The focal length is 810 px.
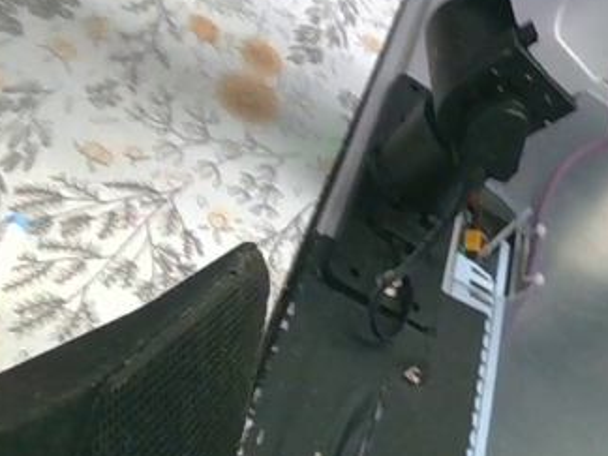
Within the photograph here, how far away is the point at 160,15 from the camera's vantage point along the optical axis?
50.9 cm

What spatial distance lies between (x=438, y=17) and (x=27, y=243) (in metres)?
0.233

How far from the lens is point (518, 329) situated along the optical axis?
1.637 feet

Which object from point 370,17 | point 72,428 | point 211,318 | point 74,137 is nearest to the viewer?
point 72,428

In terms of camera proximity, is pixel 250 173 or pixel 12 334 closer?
pixel 12 334

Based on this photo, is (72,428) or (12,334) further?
(12,334)

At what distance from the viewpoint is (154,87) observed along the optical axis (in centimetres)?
47.5

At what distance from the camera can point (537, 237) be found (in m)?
0.549

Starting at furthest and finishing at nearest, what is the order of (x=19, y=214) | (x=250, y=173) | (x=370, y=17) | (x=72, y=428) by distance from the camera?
(x=370, y=17)
(x=250, y=173)
(x=19, y=214)
(x=72, y=428)

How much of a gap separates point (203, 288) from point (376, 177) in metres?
0.375

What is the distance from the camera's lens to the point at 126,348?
0.104 m

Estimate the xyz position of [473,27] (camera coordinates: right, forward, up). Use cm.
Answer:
(8.9, 41.3, 10.6)

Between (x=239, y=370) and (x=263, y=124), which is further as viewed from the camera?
(x=263, y=124)

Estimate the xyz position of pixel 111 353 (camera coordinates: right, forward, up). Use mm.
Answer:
(-22, 103, -14)

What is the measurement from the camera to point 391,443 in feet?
1.348

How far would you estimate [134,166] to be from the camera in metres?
0.440

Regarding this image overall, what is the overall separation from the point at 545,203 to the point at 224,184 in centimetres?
24.9

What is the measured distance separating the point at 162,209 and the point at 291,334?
0.299 feet

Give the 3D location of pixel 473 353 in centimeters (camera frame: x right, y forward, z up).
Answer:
(9.9, 46.9, -7.4)

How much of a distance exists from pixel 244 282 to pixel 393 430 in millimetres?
295

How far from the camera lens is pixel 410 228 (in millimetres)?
484

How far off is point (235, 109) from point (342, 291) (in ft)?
0.422

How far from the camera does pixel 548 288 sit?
533mm
